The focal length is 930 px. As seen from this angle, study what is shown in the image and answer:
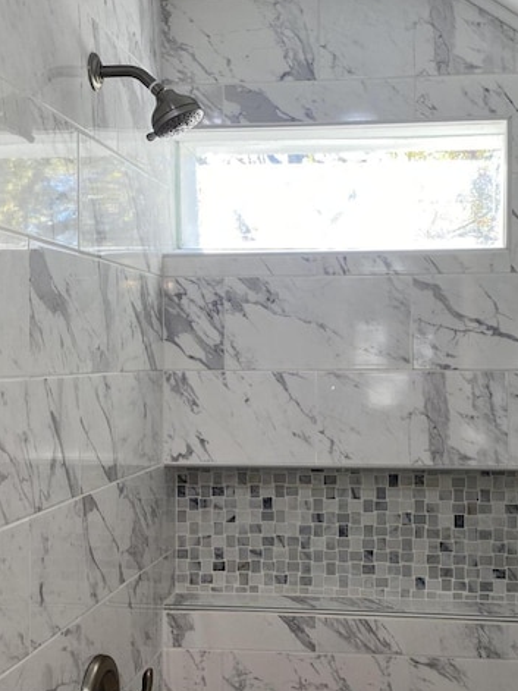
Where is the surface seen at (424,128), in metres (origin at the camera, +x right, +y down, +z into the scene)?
(0.39, -0.52, 2.21)

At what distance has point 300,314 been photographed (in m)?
2.20

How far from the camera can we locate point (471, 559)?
86.3 inches

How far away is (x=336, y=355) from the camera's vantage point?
2176 millimetres

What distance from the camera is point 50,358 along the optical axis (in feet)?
5.07

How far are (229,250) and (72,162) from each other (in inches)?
28.5

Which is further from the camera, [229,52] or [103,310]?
[229,52]

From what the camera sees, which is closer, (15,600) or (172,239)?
(15,600)

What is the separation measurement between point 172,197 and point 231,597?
989 millimetres

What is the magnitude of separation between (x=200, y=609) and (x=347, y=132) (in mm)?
1188

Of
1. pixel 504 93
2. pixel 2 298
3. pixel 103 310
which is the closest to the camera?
pixel 2 298

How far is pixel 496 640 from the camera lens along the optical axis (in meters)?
2.07

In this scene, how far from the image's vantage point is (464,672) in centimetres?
208

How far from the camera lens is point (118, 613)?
1.86 meters

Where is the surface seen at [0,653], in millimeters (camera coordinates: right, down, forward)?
(-362, 434, 1335)

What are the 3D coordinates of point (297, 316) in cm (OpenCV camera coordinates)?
(9, -7, 220)

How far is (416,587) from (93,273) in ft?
3.56

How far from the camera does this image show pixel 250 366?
7.28 feet

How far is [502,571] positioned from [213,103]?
132 centimetres

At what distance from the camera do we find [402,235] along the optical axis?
226cm

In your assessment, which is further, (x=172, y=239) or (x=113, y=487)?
(x=172, y=239)

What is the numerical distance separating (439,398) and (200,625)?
30.5 inches

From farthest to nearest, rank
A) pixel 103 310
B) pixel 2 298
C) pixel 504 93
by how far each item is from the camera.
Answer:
pixel 504 93 → pixel 103 310 → pixel 2 298
